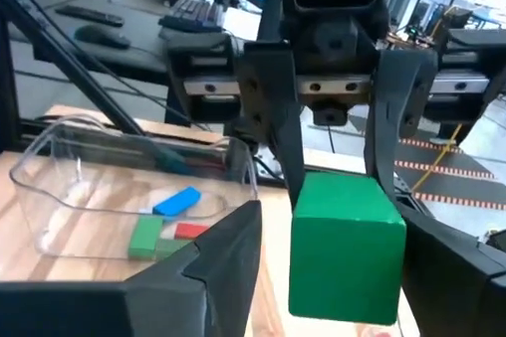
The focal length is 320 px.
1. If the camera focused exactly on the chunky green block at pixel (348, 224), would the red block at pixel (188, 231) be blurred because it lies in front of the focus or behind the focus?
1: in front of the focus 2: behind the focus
2: behind the focus
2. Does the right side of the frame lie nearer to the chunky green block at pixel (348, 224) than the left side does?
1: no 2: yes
2: yes
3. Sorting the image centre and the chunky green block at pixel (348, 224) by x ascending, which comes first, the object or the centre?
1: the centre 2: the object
1: the centre
